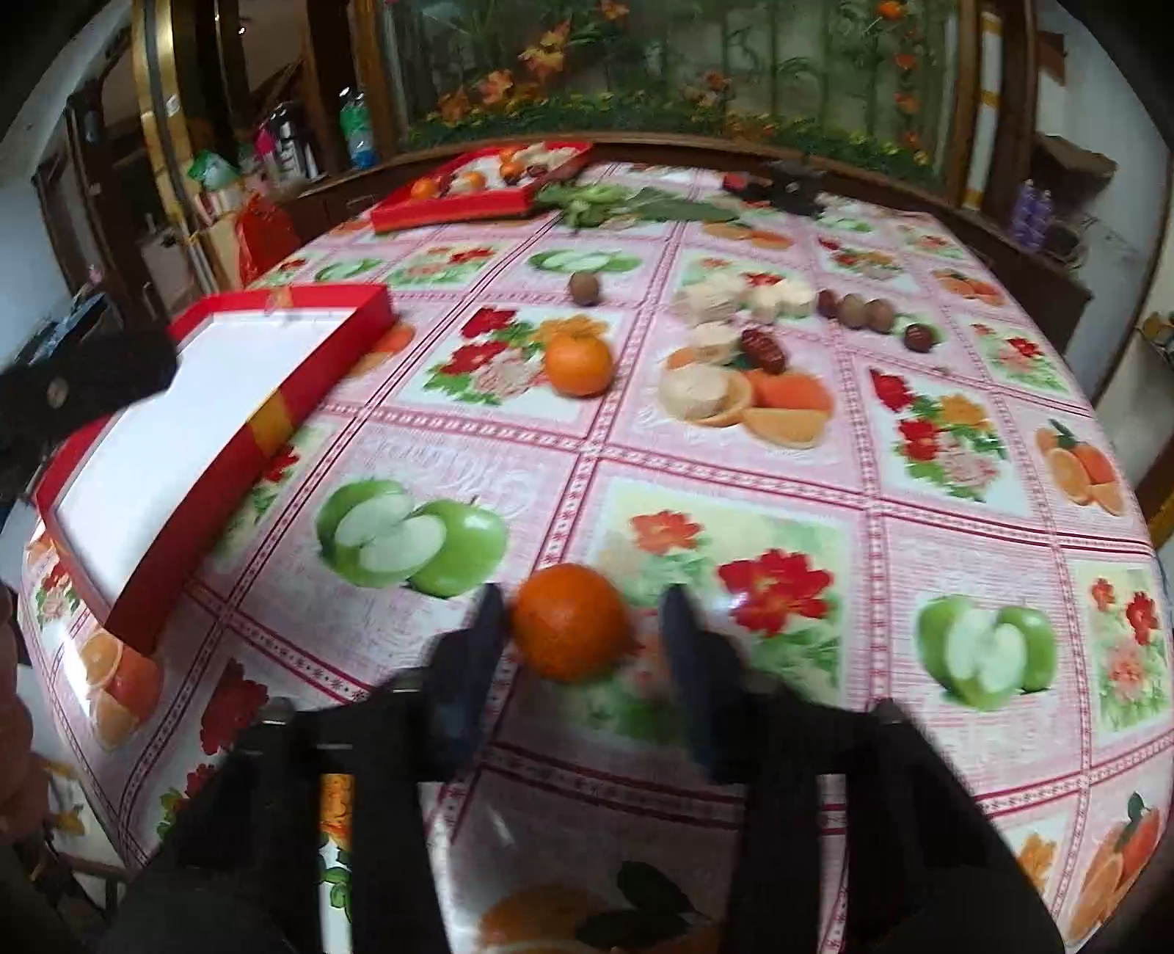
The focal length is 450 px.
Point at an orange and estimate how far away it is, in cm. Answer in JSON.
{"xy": [572, 627], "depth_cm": 11.0}
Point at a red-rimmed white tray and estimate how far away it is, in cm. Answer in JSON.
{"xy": [397, 210], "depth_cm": 40.0}
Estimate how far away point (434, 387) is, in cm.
22.0
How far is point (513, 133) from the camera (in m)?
1.03
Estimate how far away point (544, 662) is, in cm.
11.1
